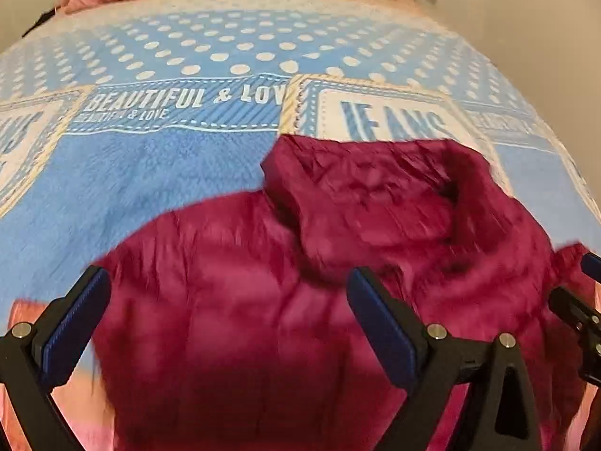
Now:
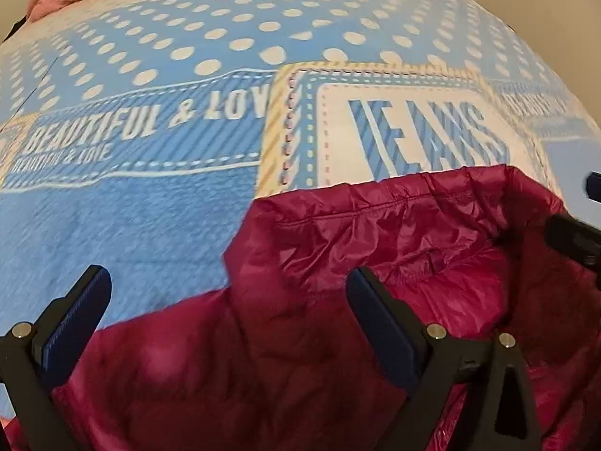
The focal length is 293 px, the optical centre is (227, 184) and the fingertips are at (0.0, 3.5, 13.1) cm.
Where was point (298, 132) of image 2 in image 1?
[304, 116]
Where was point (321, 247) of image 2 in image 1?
[320, 171]
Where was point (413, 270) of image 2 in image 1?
[379, 197]
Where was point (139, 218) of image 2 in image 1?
[194, 153]
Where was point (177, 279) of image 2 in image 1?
[222, 188]
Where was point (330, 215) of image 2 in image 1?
[326, 154]
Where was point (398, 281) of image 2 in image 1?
[368, 201]
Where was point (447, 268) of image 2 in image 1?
[404, 200]
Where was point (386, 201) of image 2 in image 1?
[361, 153]
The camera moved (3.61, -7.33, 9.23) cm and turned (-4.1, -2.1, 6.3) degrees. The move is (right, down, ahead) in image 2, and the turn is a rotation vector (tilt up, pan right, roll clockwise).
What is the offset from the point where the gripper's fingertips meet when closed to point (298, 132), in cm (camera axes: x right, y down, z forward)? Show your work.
Match in image 1: (304, 116)
Lens distortion: too large to triangulate
Estimated depth ~ 23.1 cm
Right of the camera ~ 5.8 cm
Down from the camera ~ -4.2 cm
Offset = (right, down, depth) - fingertips = (5.8, -4.2, 23.1) - (0.0, 3.5, 13.1) = (5.8, -7.7, 10.0) cm
Between the fingers? no
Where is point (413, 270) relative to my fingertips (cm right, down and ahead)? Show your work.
Match in image 1: (379, 197)
Lens distortion: too large to triangulate
Estimated depth ~ 14.1 cm
Right of the camera ~ 10.9 cm
Down from the camera ~ 5.1 cm
Offset = (right, down, depth) - fingertips = (10.9, 5.1, 14.1) - (0.0, 3.5, 13.1) = (10.9, 1.6, 1.0) cm
Between the fingers? no
